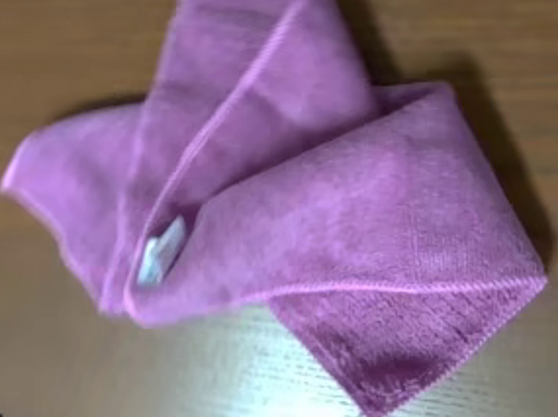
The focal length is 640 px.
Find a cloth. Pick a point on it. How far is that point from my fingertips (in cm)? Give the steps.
Where the fingertips would meet: at (294, 410), depth ≈ 9.5 cm
Cloth: at (322, 171), depth ≈ 25.5 cm
Ahead = object depth - fingertip depth = 25.5 - 9.5 = 16.0 cm
Right of the fingertips ≈ 1.1 cm
Down from the fingertips ≈ -3.7 cm
Distance = √(ahead² + right² + down²) = √(16.0² + 1.1² + (-3.7)²) = 16.5 cm
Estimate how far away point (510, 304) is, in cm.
27.1
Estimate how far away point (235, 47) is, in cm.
29.9
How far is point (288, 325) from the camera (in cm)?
30.6
